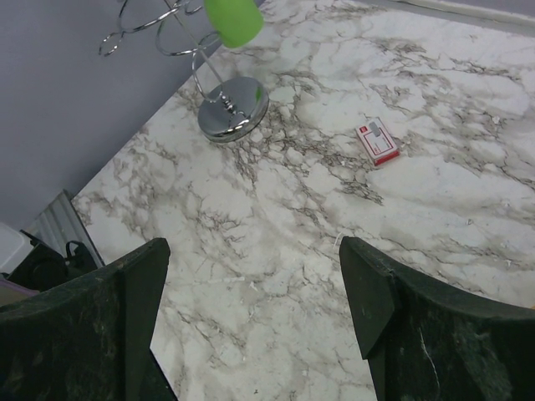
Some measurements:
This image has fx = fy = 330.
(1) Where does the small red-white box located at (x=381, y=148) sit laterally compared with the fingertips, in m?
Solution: The TCP must translate sideways to align with the small red-white box located at (x=381, y=148), by 0.17 m right.
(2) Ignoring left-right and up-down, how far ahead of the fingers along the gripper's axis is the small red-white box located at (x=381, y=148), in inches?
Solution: Only counting the approach direction, the small red-white box located at (x=381, y=148) is forward of the fingertip plane by 10 in.
